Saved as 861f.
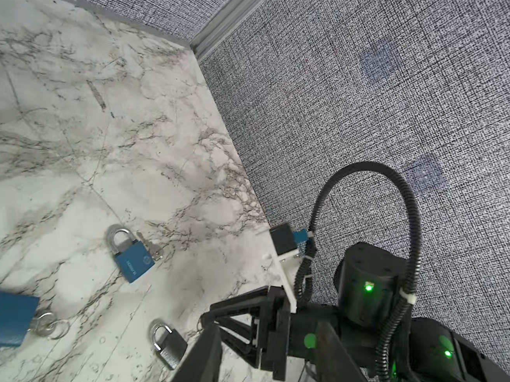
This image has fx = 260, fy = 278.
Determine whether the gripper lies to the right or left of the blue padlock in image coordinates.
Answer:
Right.
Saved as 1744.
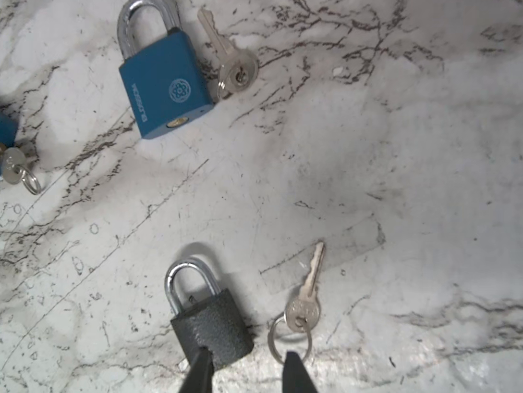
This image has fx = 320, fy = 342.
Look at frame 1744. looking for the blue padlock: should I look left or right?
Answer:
Left.
